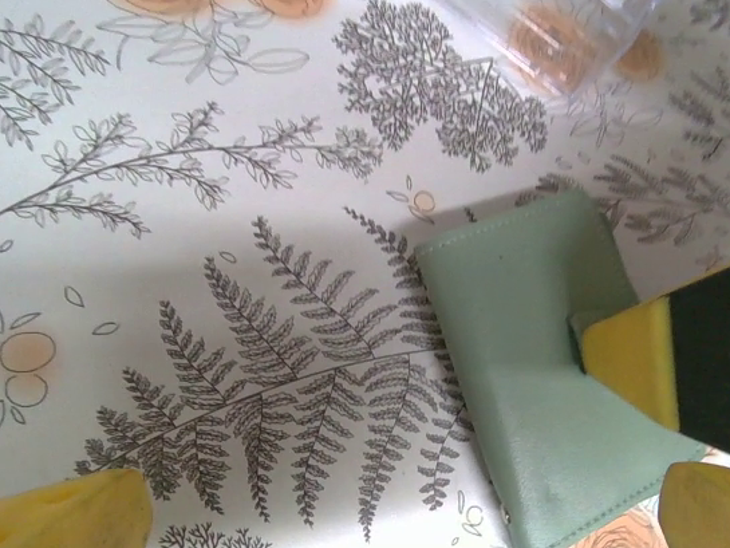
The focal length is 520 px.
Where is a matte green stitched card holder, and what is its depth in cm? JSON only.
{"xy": [573, 454], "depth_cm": 16.6}
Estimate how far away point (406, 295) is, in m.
0.173
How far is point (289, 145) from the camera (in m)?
0.170
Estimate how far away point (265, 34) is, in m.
0.175
